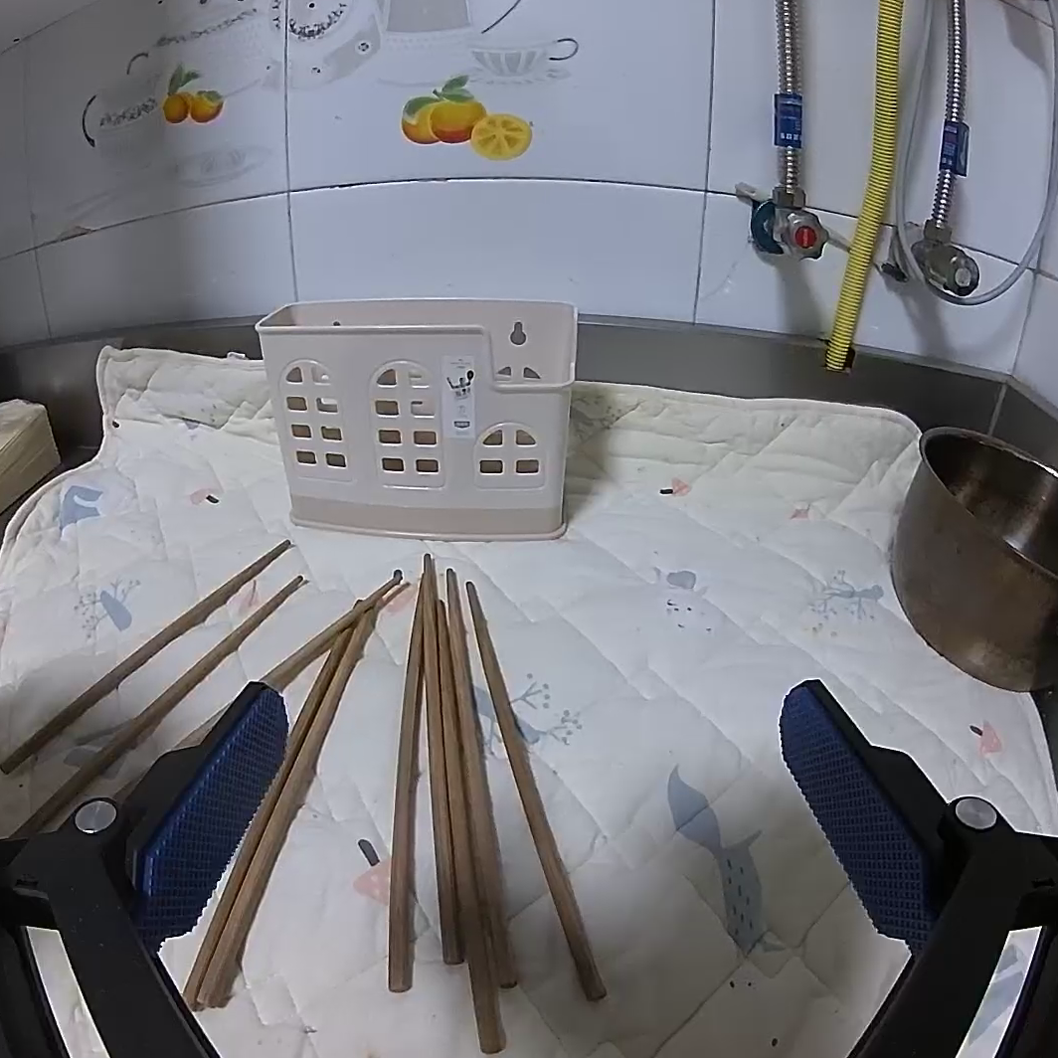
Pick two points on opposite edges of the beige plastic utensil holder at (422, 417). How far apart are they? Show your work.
Real size ≈ 15.6 cm
Edge pixels: (416, 299), (416, 536)
Size in the image = 536 - 299 = 237 px
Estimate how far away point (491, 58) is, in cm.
35.7
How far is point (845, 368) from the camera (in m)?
0.439
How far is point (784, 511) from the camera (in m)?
0.432
